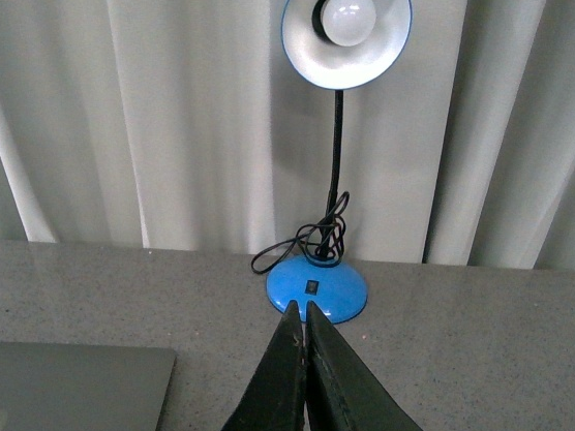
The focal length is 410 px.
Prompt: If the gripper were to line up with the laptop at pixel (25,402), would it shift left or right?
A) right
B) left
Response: B) left

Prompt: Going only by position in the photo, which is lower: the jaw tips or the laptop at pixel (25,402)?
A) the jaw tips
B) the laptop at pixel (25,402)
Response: B) the laptop at pixel (25,402)

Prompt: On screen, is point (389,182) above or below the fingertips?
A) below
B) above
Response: B) above

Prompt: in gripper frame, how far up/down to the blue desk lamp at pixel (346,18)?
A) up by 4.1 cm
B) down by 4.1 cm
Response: A) up by 4.1 cm

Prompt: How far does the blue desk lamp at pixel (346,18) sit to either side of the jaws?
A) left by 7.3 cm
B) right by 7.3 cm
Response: B) right by 7.3 cm

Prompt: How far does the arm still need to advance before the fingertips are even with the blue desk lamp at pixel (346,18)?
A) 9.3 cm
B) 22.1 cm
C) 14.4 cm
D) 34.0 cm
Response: D) 34.0 cm

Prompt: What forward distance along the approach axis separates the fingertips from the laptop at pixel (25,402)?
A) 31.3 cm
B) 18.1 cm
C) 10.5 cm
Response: B) 18.1 cm

